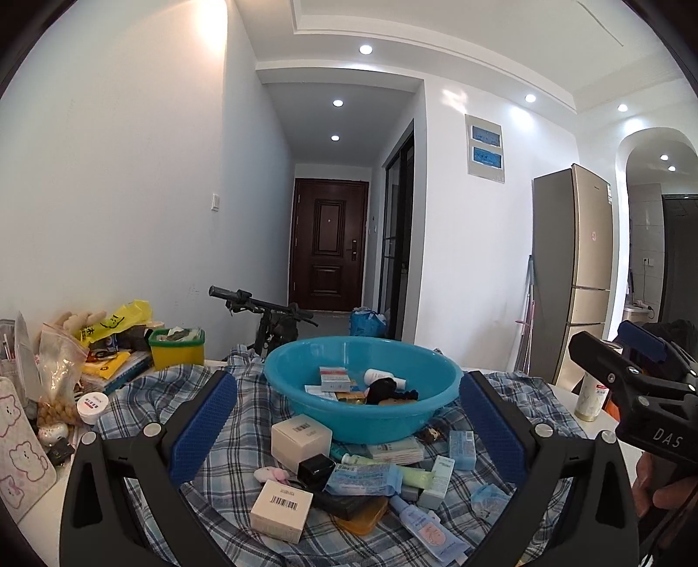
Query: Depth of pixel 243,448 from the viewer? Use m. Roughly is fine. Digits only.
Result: 0.30
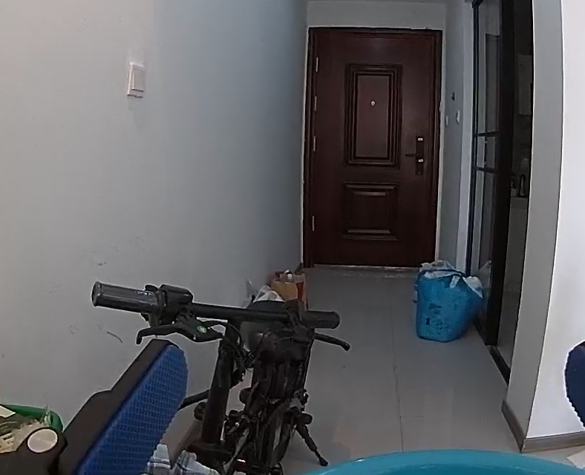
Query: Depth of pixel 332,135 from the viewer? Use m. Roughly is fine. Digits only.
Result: 3.98
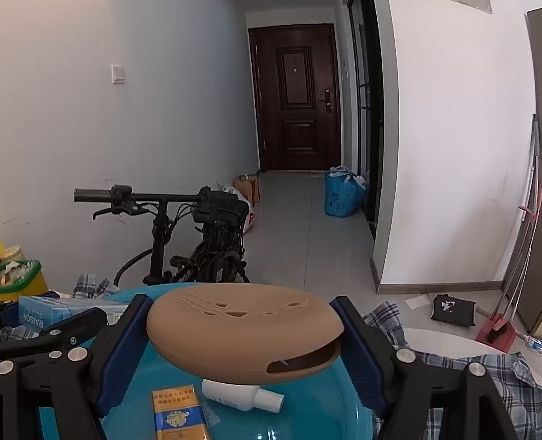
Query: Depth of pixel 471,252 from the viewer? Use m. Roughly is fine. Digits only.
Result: 1.34
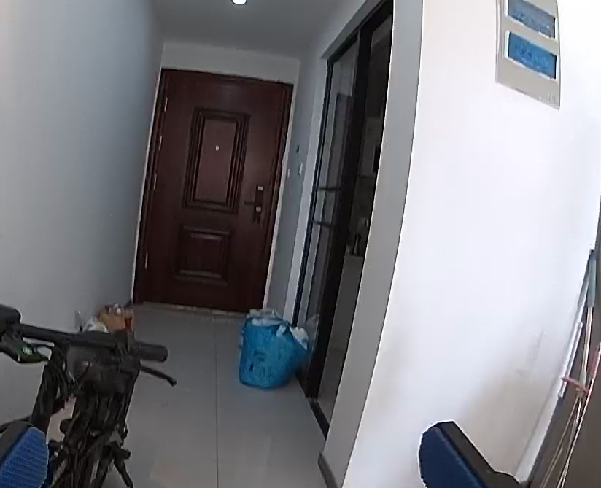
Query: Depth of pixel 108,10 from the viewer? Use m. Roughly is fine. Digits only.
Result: 1.86
